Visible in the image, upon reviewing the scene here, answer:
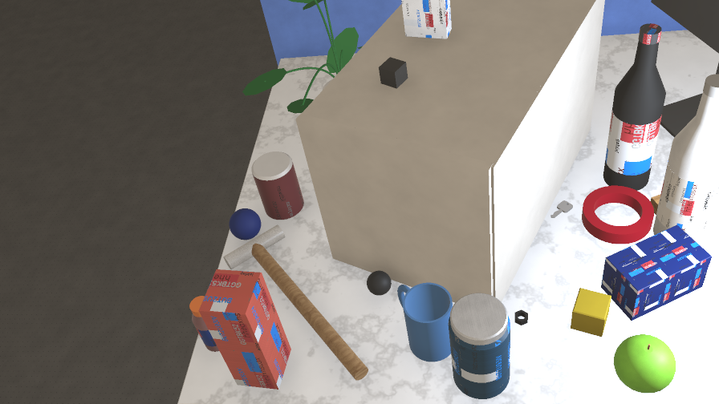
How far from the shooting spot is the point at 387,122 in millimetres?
958

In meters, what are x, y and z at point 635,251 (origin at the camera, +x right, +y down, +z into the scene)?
(0.406, 0.073, 1.035)

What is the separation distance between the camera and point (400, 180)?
967 mm

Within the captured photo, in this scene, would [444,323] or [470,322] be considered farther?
[444,323]

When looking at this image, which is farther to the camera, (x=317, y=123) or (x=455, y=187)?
(x=317, y=123)

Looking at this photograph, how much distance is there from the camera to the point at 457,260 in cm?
102.5

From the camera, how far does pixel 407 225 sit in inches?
40.56

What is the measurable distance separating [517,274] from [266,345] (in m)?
0.419

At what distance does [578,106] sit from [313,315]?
0.570 meters

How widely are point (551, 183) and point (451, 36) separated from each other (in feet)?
0.996

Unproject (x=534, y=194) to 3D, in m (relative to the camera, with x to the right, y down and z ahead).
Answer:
(0.270, -0.012, 1.088)

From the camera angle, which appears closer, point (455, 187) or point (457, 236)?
point (455, 187)

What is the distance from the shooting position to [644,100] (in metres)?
1.082

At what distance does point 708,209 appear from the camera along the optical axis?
1055mm

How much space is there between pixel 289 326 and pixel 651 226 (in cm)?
61.5

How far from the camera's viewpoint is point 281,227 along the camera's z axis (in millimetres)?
1279

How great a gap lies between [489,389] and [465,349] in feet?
0.328

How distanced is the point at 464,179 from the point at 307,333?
0.381m

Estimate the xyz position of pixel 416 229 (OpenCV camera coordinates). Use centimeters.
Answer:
(8.3, 4.0, 102.6)

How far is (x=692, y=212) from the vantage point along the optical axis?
1.052 m

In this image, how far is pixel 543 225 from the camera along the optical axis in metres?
1.191
